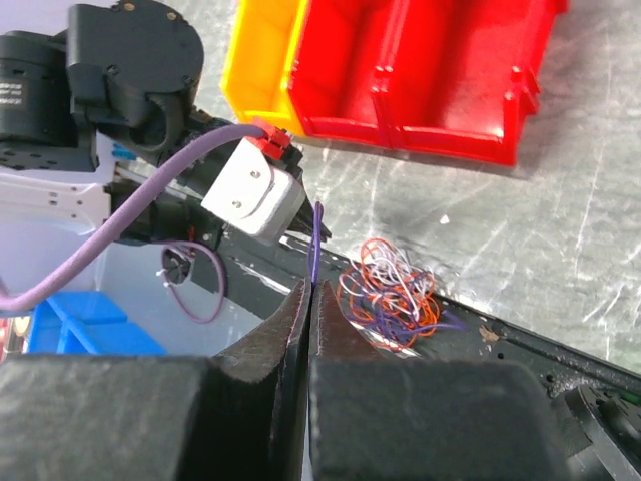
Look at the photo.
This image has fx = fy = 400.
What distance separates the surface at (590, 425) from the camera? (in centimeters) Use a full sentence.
The surface at (590, 425) sits 19.7 centimeters from the camera.

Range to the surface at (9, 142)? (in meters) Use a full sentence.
In this image, the depth of the surface at (9, 142) is roughly 0.239 meters.

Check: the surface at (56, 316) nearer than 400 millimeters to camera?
No.

